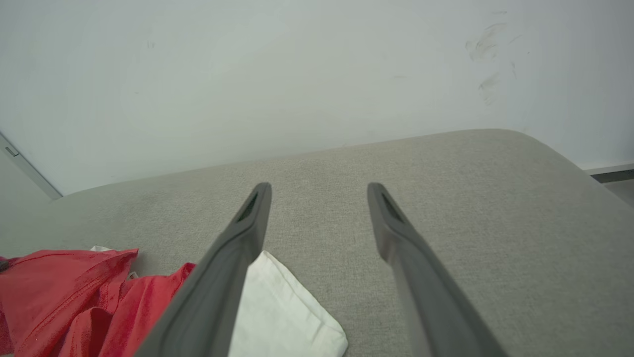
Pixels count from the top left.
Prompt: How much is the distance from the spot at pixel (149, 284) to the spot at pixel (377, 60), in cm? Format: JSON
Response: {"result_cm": 56.5}

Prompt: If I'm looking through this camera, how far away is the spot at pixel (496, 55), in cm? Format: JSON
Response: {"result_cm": 51.4}

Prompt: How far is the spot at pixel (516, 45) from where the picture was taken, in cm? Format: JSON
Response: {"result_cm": 50.0}

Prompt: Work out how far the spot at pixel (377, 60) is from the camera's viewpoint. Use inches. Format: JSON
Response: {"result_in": 21.2}

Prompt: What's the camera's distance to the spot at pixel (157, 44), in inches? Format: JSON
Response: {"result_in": 21.4}

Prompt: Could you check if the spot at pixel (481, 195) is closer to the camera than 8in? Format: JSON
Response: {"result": false}

